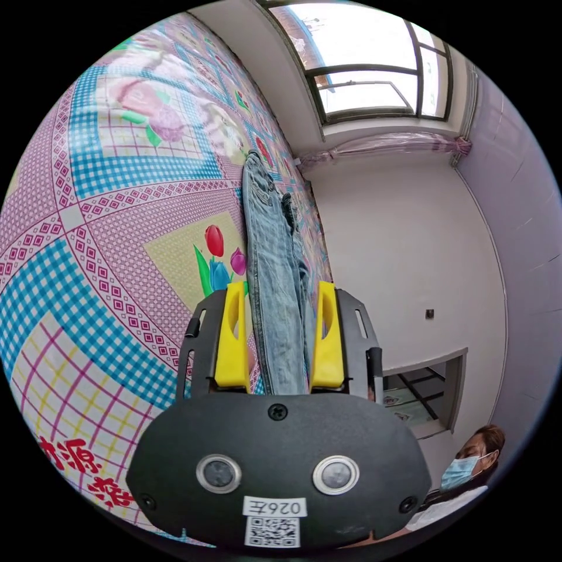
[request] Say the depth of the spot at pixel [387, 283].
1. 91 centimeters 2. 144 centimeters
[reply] 2.
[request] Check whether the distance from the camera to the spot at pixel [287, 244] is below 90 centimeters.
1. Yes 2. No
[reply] 1.
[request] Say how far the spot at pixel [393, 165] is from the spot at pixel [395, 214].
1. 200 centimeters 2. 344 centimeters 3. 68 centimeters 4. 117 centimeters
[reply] 3.
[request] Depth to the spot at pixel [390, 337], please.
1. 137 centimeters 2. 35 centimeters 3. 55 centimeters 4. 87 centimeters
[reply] 1.
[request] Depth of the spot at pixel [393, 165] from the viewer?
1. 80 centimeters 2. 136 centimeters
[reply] 2.
